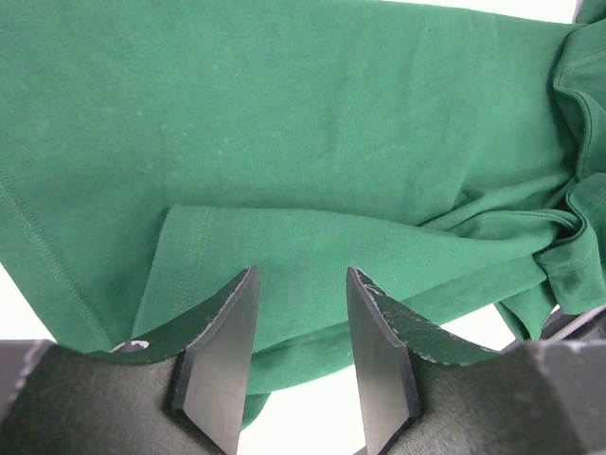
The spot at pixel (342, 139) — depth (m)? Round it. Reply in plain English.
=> From the viewpoint of this photo, the spot at pixel (342, 139) is 0.25 meters away.
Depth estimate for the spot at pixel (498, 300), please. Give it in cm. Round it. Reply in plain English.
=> The spot at pixel (498, 300) is at a depth of 29 centimeters.
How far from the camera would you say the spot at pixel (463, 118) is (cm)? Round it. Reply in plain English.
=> The distance between the lens and the spot at pixel (463, 118) is 28 centimeters.
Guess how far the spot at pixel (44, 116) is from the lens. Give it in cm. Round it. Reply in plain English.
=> Looking through the camera, the spot at pixel (44, 116) is about 18 centimeters away.
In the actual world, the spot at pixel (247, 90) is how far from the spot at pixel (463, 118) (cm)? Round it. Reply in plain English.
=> Measured in 3D, the distance from the spot at pixel (247, 90) to the spot at pixel (463, 118) is 17 centimeters.
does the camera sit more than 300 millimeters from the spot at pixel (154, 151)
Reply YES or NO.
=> NO
